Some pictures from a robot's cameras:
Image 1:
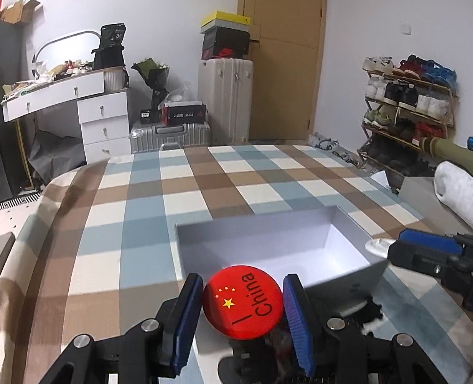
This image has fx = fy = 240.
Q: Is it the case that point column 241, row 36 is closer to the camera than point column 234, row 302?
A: No.
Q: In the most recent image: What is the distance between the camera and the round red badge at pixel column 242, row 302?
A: 10.8 centimeters.
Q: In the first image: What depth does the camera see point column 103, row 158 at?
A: 141.2 centimeters.
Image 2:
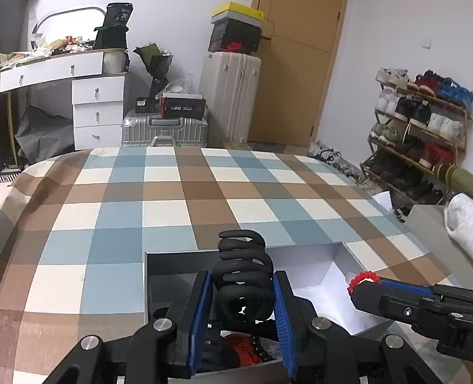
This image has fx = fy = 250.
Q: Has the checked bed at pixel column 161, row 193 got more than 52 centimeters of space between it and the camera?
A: No.
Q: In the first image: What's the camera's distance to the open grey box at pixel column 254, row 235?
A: 23.6 centimeters.
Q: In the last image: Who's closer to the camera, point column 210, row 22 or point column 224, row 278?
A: Point column 224, row 278.
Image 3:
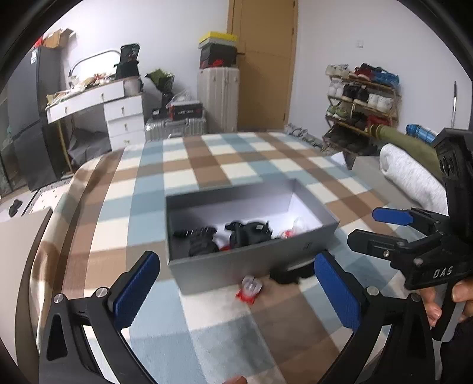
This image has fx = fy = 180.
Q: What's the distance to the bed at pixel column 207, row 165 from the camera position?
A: 40.0 centimeters.
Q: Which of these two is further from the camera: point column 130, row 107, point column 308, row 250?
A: Point column 130, row 107.
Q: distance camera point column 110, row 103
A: 102.2 centimeters.
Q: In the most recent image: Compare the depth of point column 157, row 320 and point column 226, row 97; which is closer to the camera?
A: Point column 157, row 320.
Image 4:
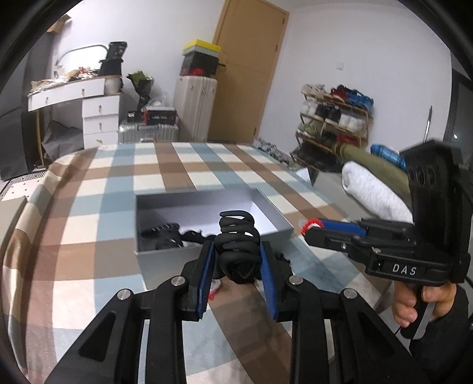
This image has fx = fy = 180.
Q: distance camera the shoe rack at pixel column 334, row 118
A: 118.1 centimeters.
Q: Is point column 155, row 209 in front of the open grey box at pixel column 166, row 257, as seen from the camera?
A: No.
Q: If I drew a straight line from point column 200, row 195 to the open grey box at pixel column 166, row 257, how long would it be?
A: 11.2 centimeters.
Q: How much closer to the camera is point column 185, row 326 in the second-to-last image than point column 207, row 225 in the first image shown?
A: 7.3 centimeters.
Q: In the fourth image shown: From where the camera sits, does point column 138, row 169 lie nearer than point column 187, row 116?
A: Yes.
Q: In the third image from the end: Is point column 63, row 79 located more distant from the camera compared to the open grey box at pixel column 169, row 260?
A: Yes.
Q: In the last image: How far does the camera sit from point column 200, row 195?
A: 24.3 centimeters.
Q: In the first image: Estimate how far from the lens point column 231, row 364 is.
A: 14.1 centimeters.
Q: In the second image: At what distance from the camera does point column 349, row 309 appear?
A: 19.5 centimeters.
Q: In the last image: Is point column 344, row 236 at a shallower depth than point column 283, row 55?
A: Yes.
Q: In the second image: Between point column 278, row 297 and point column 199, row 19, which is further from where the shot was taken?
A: Point column 199, row 19.
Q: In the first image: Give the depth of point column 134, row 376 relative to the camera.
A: 4.6 centimeters.
